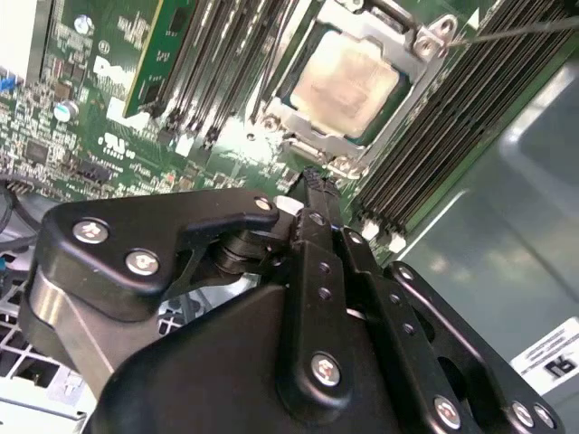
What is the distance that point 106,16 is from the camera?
164 mm

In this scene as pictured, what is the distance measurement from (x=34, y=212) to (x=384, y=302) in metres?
0.237

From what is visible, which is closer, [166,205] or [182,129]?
[166,205]

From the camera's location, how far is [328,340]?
6.9cm

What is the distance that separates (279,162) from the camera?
0.205 metres

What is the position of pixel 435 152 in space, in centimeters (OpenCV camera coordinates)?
(8.3, -3.5, 20.0)

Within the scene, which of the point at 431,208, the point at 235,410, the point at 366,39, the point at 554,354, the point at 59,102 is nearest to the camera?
the point at 235,410

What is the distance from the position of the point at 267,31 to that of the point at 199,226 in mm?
118

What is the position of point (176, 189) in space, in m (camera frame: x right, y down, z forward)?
(-0.066, -0.016, 0.215)

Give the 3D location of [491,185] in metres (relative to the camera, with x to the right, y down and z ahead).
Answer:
(0.109, -0.016, 0.190)

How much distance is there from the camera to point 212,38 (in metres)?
0.167

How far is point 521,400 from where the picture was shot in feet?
0.273

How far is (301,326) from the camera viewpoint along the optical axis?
69 millimetres

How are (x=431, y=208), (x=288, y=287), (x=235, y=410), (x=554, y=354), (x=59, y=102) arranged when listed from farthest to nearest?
(x=431, y=208) > (x=59, y=102) > (x=554, y=354) > (x=288, y=287) > (x=235, y=410)

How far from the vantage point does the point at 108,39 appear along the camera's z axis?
6.67 inches

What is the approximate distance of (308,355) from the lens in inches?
2.49

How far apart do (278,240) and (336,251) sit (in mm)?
22

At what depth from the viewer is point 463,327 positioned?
0.103 meters

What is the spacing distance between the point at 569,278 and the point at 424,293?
68 millimetres

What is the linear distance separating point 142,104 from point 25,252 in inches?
6.61

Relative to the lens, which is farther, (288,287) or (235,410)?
(288,287)

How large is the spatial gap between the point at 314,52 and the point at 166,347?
0.148 meters

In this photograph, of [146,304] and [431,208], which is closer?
[146,304]
